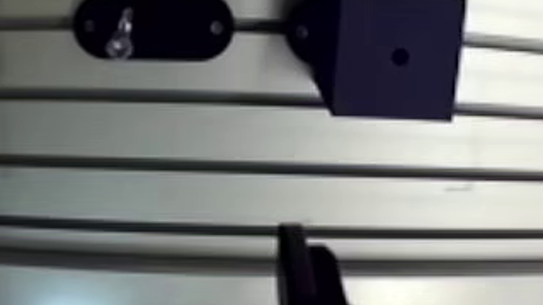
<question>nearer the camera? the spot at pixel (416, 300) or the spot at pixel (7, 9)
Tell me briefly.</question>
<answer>Pretty sure it's the spot at pixel (7, 9).</answer>
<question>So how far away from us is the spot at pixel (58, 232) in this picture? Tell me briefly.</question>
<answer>I'd say 46.9 cm.</answer>
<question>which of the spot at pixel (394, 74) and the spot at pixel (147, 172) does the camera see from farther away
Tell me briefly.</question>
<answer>The spot at pixel (147, 172) sits farther back.</answer>
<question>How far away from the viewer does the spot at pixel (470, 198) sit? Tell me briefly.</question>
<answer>The camera is 48.0 cm from the spot at pixel (470, 198).</answer>
